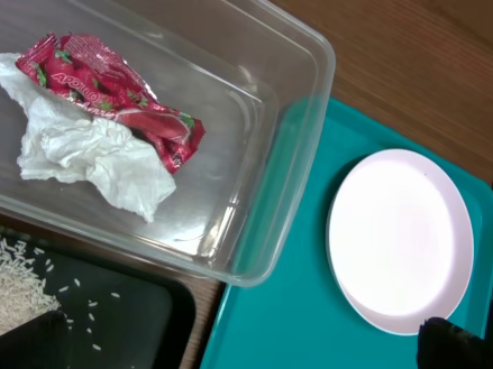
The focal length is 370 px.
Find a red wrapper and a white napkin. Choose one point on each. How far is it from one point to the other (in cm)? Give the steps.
Red wrapper: pixel (69, 63), depth ≈ 25.1 cm
White napkin: pixel (81, 147), depth ≈ 25.7 cm
Offset across the image ≈ 5.8 cm
Depth offset = 25.7 − 25.1 = 0.6 cm
Total distance = √(offset across the image² + depth offset²) = √(5.8² + 0.6²) = 5.8 cm
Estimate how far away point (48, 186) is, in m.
0.279
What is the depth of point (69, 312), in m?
0.273
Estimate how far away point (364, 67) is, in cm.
40.8
